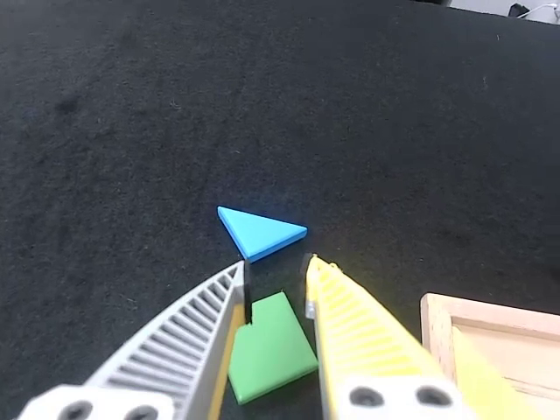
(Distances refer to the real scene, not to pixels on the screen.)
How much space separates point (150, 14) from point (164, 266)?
7.71 inches

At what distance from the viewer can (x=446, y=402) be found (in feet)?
0.245

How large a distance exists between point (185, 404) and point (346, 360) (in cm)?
3.7

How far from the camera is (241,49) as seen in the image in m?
0.261

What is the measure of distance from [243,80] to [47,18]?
14.3cm

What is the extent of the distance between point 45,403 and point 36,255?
0.370 feet

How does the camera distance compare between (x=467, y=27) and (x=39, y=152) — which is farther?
(x=467, y=27)

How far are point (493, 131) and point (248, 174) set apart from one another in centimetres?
14.4

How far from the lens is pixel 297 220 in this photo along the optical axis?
18.5 cm

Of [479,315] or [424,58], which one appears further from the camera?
[424,58]

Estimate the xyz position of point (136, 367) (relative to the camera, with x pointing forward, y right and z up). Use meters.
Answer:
(0.086, -0.029, -0.035)

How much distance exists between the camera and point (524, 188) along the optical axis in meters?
0.205

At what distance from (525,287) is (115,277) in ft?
0.572

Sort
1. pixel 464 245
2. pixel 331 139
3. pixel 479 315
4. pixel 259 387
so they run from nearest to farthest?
pixel 259 387
pixel 479 315
pixel 464 245
pixel 331 139

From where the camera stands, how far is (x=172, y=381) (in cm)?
8.2

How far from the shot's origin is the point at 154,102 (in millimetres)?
225

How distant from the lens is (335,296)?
0.382ft

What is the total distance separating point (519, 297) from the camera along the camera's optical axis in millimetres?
170

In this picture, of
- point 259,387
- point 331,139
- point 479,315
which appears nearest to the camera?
point 259,387

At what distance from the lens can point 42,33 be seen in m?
0.256

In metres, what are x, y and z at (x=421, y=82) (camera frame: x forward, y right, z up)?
(0.250, 0.094, 0.077)

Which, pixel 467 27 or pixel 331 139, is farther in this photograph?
pixel 467 27

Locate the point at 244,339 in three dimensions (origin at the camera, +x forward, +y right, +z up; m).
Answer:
(0.145, -0.009, -0.049)
